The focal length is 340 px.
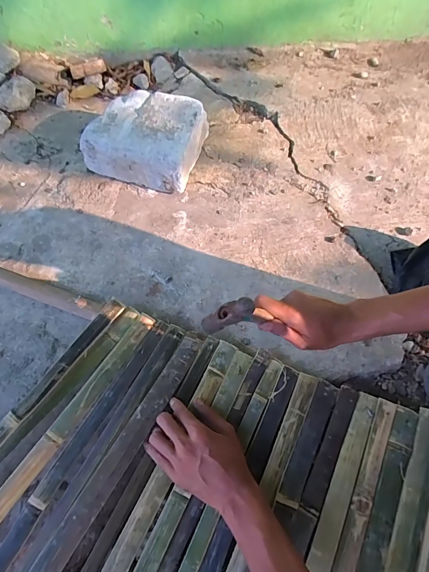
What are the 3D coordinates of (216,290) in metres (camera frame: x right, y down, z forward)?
(0.004, 0.009, 0.634)

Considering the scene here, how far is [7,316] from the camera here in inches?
24.33

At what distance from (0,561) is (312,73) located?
1.156m

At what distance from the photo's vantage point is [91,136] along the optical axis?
690 mm

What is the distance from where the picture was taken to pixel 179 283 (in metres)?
0.644

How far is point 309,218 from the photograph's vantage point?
28.23 inches

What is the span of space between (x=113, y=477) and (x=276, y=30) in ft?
3.617

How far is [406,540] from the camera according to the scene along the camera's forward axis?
422 millimetres

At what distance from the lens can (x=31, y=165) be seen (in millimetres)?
806

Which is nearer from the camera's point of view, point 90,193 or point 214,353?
point 214,353

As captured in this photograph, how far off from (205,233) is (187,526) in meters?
0.505

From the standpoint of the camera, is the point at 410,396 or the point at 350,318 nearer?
the point at 350,318

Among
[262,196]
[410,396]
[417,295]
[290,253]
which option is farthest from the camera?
[262,196]

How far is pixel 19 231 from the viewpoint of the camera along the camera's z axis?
0.714m

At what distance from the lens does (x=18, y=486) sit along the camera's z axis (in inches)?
17.55

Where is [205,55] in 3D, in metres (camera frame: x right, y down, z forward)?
(-0.025, -0.629, 0.961)

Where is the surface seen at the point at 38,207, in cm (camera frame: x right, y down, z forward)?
(-38.9, -17.2, 74.4)

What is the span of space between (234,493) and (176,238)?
18.38 inches

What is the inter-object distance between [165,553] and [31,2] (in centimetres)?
119.4

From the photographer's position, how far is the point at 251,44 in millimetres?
961

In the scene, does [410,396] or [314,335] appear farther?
[410,396]

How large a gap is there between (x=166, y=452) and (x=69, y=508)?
0.482ft

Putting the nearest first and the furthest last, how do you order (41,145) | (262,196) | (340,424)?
(340,424) → (262,196) → (41,145)
